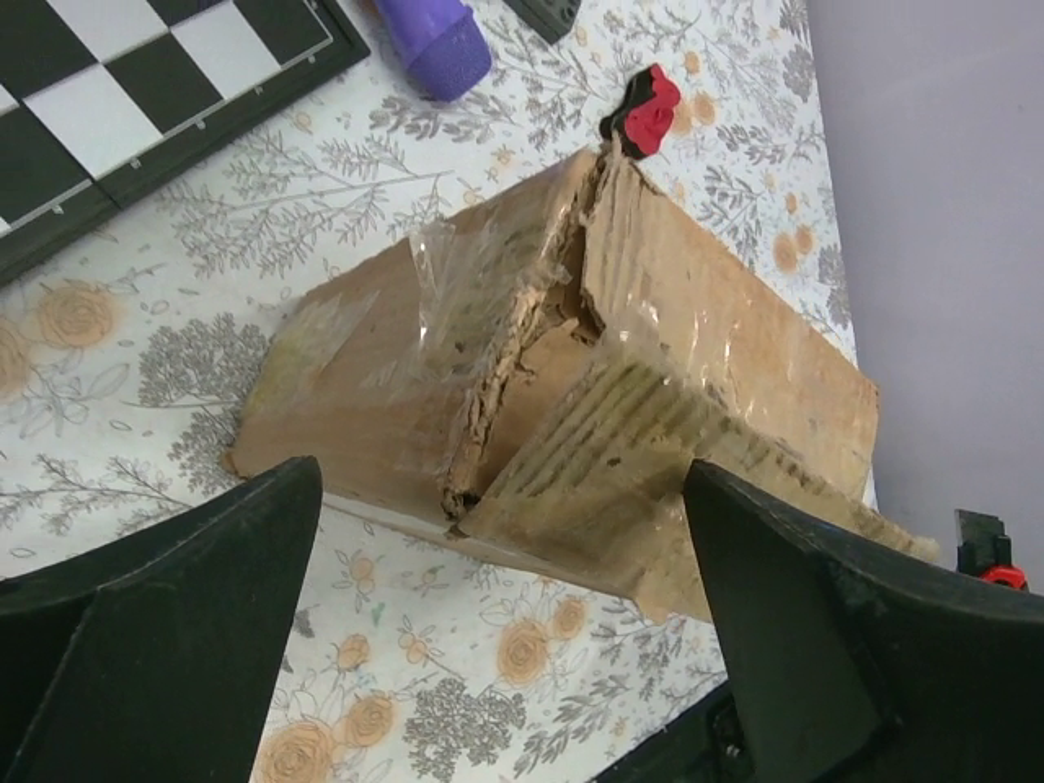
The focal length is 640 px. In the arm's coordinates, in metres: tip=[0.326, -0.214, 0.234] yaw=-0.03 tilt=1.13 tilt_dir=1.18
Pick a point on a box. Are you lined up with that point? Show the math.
Box: pixel (513, 382)
Going straight down, the gripper lands at: (503, 474)
Error right in the picture ≈ -0.004 m
Error up in the picture ≈ 0.021 m
Picture right, in the arm's axes = (cos(yaw), sin(yaw)) = (cos(-0.03), sin(-0.03)) = (1.000, -0.030)
Picture up, in the arm's axes = (-sin(yaw), cos(yaw)) = (0.030, 1.000)
Move = error right * picture right + error up * picture up = -0.004 * (1.000, -0.030) + 0.021 * (0.030, 1.000) = (-0.003, 0.021) m
New position = tip + move = (0.326, -0.214) + (-0.003, 0.021) = (0.323, -0.193) m
Length of the move = sqrt((-0.003)^2 + 0.021^2) = 0.021 m
Lined up (within 0.02 m)? 0.021 >= 0.02, so no
